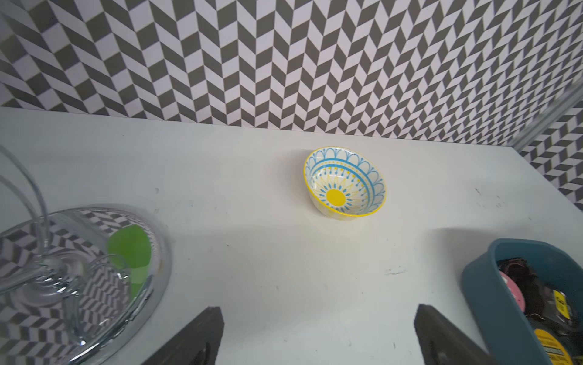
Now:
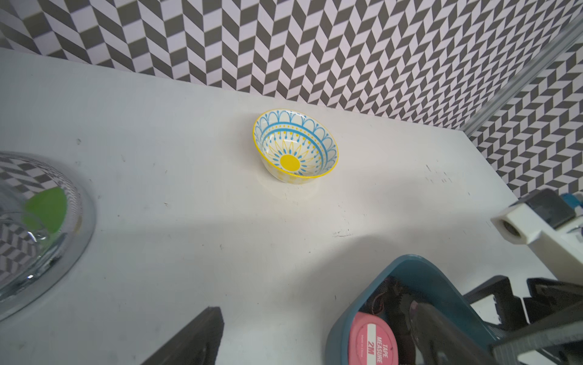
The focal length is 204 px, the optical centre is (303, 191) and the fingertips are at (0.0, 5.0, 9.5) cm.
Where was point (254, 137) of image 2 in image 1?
[305, 177]
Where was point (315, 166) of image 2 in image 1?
[360, 200]
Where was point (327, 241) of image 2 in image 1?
[379, 280]
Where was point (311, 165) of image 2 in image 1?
[356, 198]
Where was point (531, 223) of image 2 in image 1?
out of view
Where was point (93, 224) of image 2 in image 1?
[170, 267]
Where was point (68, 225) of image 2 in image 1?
[153, 268]
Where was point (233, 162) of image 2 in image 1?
[283, 200]
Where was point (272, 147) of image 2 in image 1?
[318, 183]
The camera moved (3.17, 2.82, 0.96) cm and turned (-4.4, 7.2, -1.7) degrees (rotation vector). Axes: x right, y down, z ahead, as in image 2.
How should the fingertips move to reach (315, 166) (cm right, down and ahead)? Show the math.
In image 1: (360, 200)
Lens distortion: small, but non-square pixels can throw off triangulation
Estimated depth ~ 33.9 cm
Right of the camera ~ 1.9 cm
Down from the camera ~ -3.9 cm
Offset = (right, down, depth) - fingertips = (1.9, -3.9, 33.9) - (0.0, 5.0, 9.5) = (1.9, -8.9, 24.4) cm
Between the fingers? no
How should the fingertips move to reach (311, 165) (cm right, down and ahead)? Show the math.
In image 1: (356, 198)
Lens distortion: small
Without the rotation = (356, 198) rotated by (4.4, -7.2, 1.7) degrees = (329, 183)
Parallax in x = 329 - 311 = 18 px
Pixels from centre = 329 - 303 = 26 px
Depth = (focal length * move right - pixels from centre * move ahead) / parallax = (204 * 3.17 - 26 * 0.96) / 18 = (646.68 - 24.96) / 18 = 621.72 / 18 = 34.5 cm
Right of the camera ~ 1.3 cm
Down from the camera ~ -4.2 cm
Offset = (right, down, depth) - fingertips = (1.3, -4.2, 34.5) - (0.0, 5.0, 9.5) = (1.3, -9.2, 25.0) cm
Between the fingers? no
